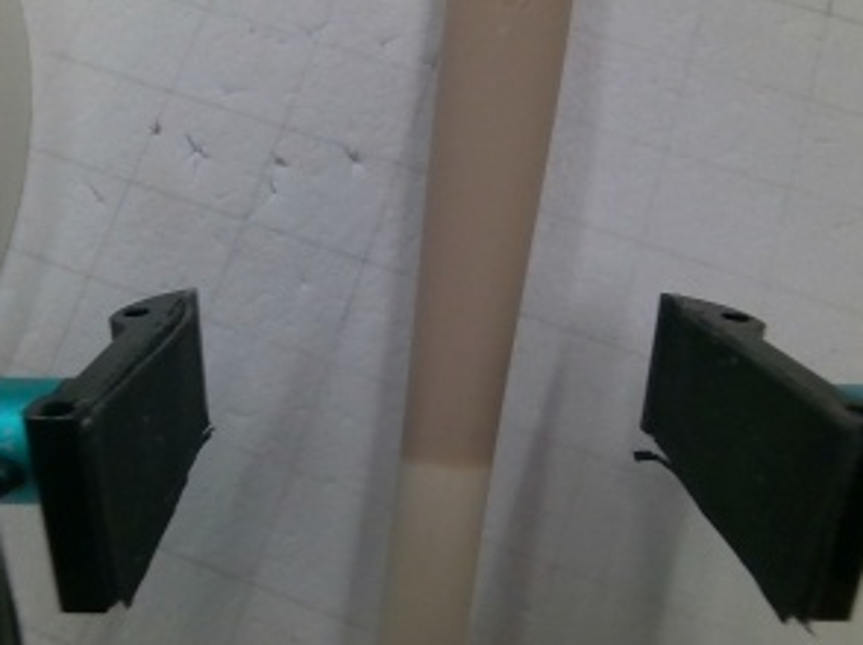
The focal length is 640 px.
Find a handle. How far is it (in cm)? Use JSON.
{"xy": [476, 241], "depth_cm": 9.0}
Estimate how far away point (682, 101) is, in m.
0.124
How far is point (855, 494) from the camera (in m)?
0.061
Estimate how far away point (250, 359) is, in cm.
11.5
